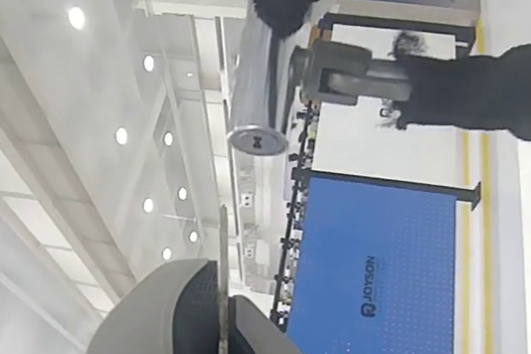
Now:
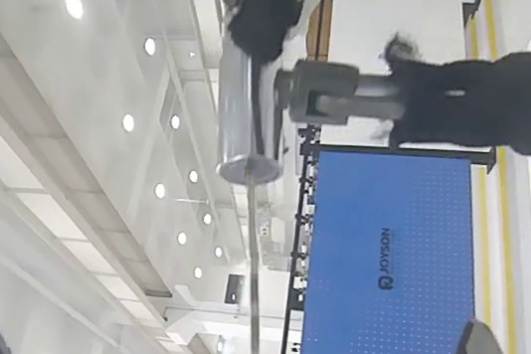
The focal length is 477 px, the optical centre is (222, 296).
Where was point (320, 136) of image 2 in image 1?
[312, 160]
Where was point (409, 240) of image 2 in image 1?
[392, 269]
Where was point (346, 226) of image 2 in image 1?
[331, 252]
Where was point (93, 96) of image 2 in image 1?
[89, 107]
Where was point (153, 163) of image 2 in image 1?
[143, 177]
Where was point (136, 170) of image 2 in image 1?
[126, 183]
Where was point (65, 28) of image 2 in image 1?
[65, 38]
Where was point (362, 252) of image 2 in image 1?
[346, 278]
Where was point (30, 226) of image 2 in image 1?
[15, 230]
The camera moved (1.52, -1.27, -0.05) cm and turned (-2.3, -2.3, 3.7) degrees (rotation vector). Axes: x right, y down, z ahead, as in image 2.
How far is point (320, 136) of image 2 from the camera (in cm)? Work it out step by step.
Same point in image 1: (312, 160)
Lens distortion: small
With the camera's turn undone = (312, 160) rotated by (2.3, 2.3, -3.7) degrees = (323, 132)
Disparity in y = 132 - 136 = -4 px, too small to triangulate
Estimated depth ≈ 312.6 cm
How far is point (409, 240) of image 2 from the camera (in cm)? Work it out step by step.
Same point in image 1: (392, 269)
Lens distortion: small
With the camera's turn undone = (392, 269) rotated by (2.3, 2.3, -3.7) degrees = (412, 237)
Disparity in x = 412 - 409 = 3 px, too small to triangulate
Estimated depth ≈ 280.6 cm
